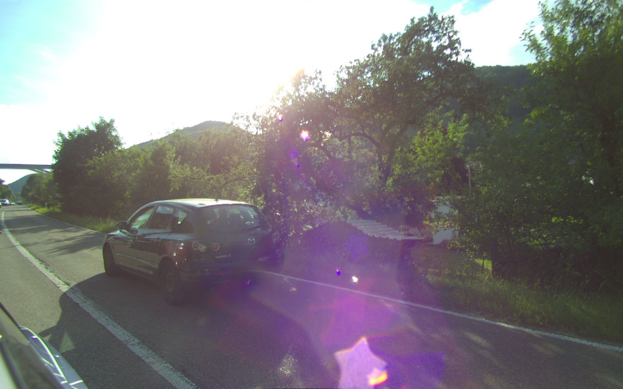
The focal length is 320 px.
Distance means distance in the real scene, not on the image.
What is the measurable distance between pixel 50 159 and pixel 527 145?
33.9m

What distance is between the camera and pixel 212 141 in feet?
72.9

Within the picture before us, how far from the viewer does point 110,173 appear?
23.9 m

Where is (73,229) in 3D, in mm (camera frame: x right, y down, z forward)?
(-11701, 1791, 16235)

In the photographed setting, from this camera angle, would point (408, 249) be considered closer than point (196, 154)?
Yes

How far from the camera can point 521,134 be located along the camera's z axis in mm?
6764

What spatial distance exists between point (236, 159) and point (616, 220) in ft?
75.4

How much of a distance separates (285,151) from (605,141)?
6.78m

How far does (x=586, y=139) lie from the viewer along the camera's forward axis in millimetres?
5460

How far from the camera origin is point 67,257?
830 centimetres

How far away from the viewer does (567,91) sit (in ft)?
16.9

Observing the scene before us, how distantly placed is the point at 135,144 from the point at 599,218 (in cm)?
3426

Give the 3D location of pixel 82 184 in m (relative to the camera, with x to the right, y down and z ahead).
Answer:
(-17.45, -0.63, 25.17)

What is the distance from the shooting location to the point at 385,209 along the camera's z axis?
1158 cm

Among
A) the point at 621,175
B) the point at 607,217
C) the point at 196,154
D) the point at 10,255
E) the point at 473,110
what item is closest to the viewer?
the point at 607,217

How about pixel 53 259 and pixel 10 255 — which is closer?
pixel 53 259

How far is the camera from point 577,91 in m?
4.96

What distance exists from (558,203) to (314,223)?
4076 mm

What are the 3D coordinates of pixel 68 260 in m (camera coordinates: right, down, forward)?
(-5.80, 1.60, 7.88)

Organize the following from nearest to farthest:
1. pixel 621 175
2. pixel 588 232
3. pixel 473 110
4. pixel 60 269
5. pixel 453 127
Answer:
pixel 588 232 < pixel 621 175 < pixel 60 269 < pixel 473 110 < pixel 453 127

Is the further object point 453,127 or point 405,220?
point 453,127

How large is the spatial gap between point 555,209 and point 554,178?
127cm

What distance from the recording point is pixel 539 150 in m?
5.71
